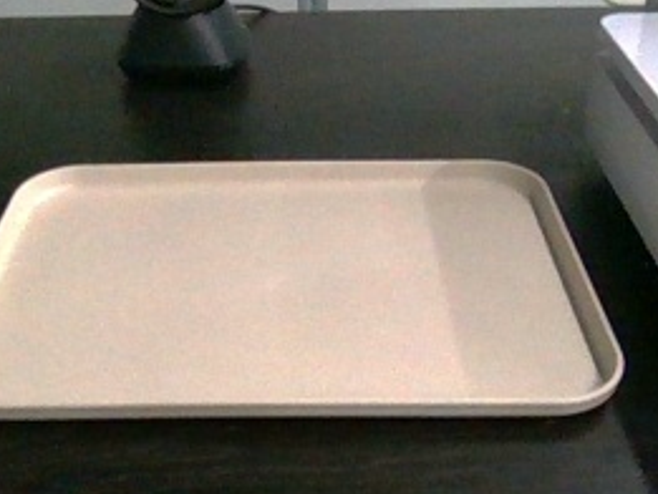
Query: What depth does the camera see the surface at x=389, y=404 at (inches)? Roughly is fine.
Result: about 16 inches
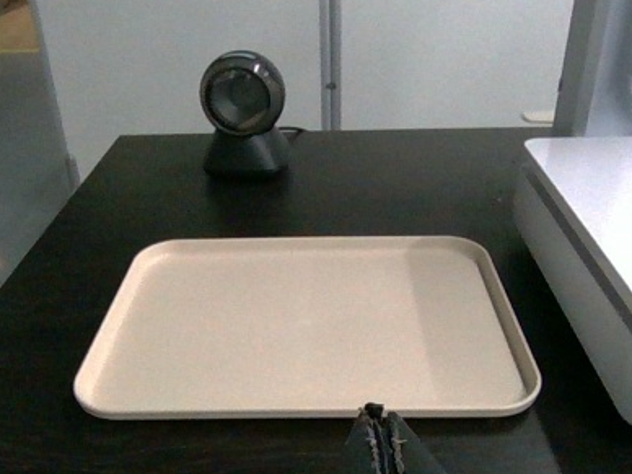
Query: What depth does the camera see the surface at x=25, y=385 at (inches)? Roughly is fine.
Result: about 17 inches
